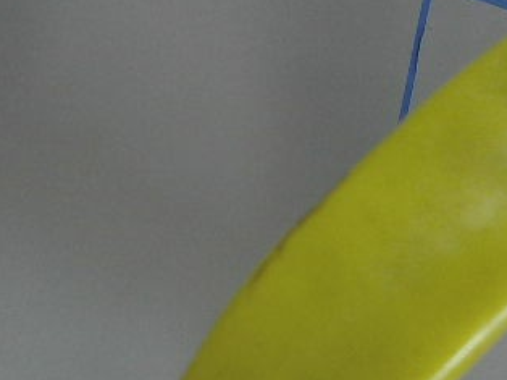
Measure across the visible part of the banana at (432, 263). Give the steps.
Physical size ≈ 2.9 cm
Opposite edges: (344, 180), (505, 331)
Apparent size = √((505 - 344)² + (331 - 180)²) = 221 px
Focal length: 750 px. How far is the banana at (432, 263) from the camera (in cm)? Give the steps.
Distance = focal length × physical size / apparent size = 750 × 2.9 / 221 = 9.8 cm
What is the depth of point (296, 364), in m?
0.100
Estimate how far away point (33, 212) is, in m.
0.423
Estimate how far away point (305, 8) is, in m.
0.515
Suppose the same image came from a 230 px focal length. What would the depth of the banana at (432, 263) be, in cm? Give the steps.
Distance = focal length × physical size / apparent size = 230 × 2.9 / 221 = 3.0 cm
